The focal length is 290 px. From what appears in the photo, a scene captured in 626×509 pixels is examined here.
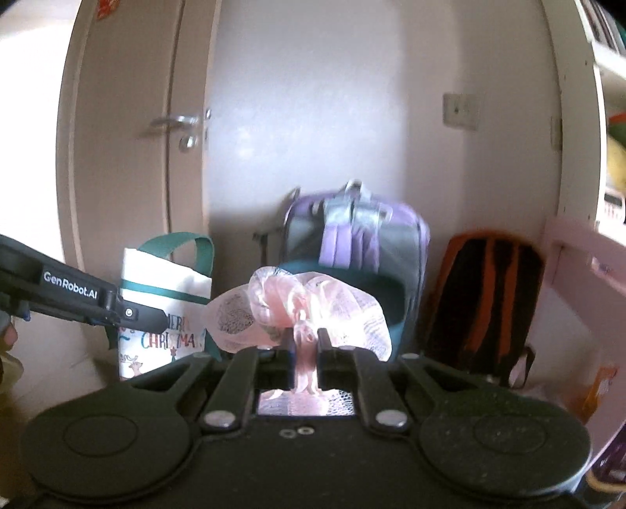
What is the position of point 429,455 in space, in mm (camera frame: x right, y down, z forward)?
(23, 35, 43)

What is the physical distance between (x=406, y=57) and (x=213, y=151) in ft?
2.072

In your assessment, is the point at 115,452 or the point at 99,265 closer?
the point at 115,452

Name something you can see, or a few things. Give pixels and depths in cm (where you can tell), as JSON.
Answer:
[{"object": "pink mesh wrapper", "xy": [305, 309]}, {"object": "handle", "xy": [176, 121], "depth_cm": 67.6}, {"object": "orange-black backpack", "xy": [485, 297], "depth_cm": 57.0}, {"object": "purple backpack", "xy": [356, 231], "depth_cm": 54.2}]

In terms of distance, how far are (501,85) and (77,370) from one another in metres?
1.927

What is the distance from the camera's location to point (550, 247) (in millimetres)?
499

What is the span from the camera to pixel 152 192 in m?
0.800

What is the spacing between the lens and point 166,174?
776 millimetres

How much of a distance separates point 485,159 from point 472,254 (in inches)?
9.36

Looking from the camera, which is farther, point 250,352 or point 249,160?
point 249,160

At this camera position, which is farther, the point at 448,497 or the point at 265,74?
the point at 265,74

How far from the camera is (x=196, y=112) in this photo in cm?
69.9

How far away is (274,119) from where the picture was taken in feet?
2.431

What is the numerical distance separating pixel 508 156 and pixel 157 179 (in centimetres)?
98.3

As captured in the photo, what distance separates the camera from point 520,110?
49.3cm

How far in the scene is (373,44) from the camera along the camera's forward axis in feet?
1.895

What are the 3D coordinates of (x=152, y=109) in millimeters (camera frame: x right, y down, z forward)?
(-485, -487, 712)

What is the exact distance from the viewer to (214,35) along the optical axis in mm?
625
